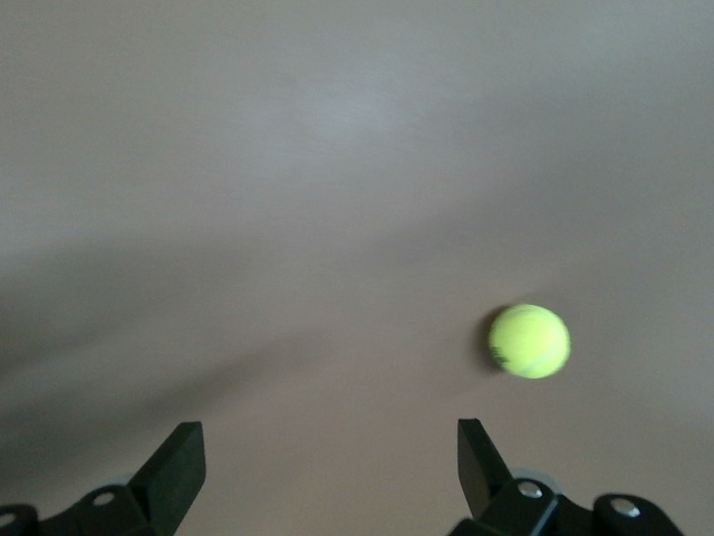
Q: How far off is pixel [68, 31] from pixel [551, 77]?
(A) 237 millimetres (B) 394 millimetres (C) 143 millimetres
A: B
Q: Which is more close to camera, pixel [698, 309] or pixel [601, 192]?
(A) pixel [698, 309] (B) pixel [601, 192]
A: B
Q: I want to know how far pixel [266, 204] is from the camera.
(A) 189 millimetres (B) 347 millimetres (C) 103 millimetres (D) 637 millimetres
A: B
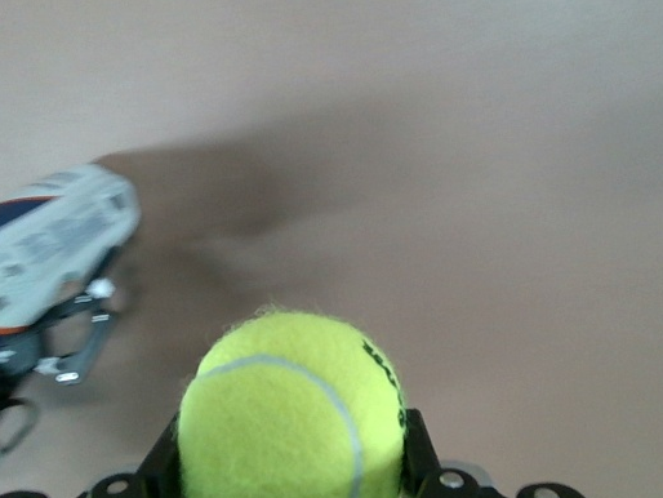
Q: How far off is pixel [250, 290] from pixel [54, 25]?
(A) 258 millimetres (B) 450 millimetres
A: A
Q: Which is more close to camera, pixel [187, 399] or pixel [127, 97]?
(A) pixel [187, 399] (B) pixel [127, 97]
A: A
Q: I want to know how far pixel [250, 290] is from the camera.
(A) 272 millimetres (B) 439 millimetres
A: B
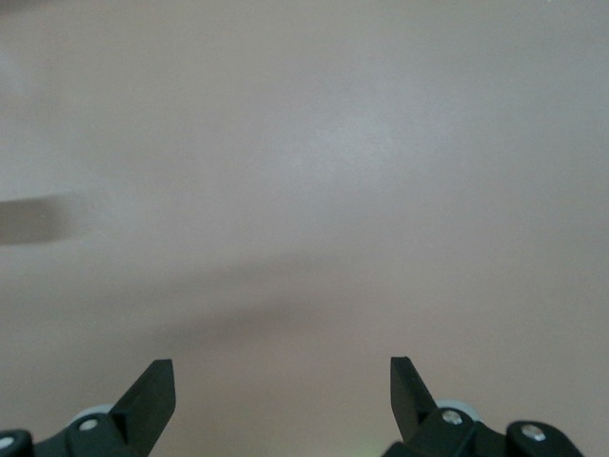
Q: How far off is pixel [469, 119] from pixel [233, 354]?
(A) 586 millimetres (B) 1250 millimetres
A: A
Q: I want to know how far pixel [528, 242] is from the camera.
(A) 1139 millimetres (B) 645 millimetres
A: B
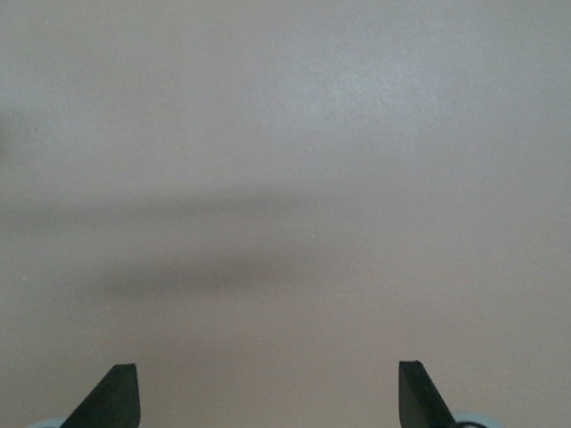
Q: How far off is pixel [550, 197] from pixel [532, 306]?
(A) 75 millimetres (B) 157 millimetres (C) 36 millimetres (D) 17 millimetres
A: B
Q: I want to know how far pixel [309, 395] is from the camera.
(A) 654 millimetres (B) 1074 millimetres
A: A
